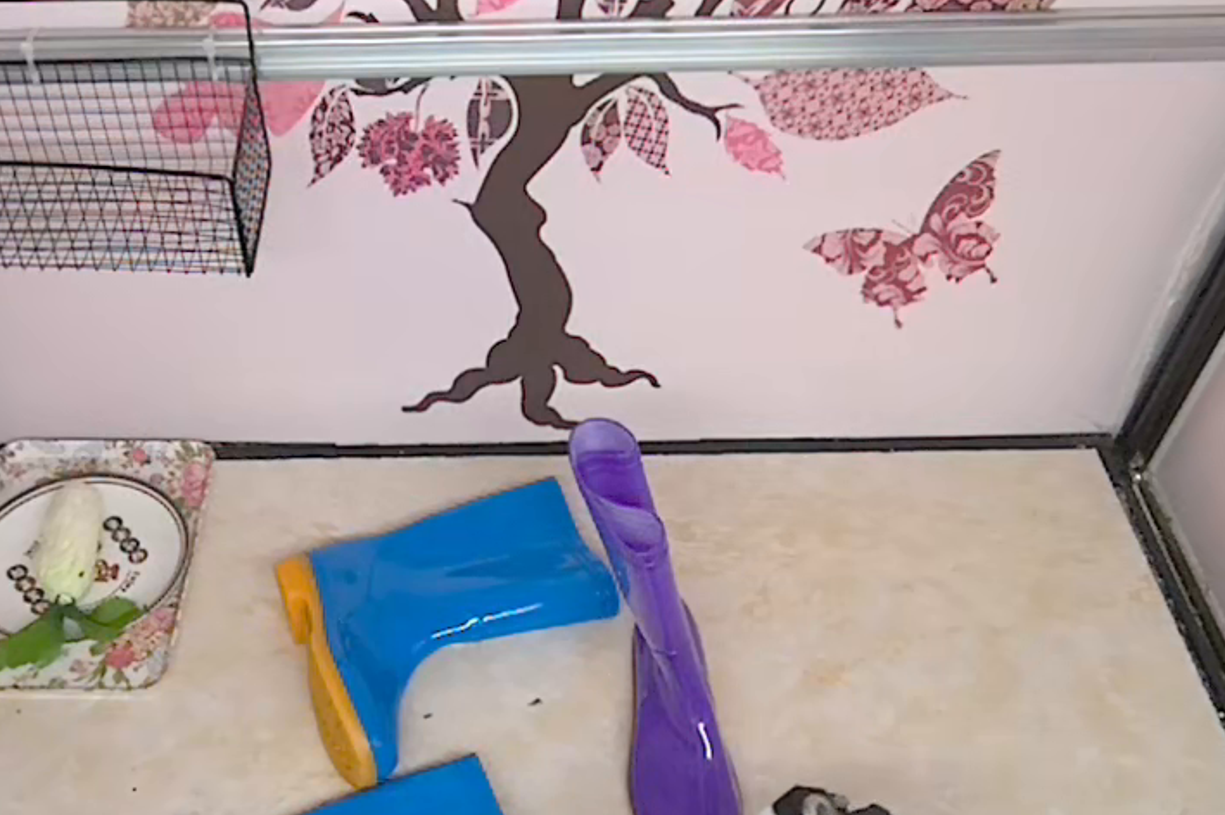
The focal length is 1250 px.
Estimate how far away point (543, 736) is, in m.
1.03
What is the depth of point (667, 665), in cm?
92.1
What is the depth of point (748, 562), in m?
1.14
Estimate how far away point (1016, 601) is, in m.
1.12
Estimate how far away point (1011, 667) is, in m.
1.07
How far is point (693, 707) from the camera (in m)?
0.94
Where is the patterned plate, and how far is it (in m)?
(142, 546), 1.143 m
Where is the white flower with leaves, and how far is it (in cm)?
(69, 525), 110.8 cm
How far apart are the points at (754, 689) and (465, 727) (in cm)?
24.6
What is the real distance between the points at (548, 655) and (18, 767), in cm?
44.7
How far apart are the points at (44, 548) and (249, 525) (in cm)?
18.4
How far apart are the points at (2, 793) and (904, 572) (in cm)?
79.7
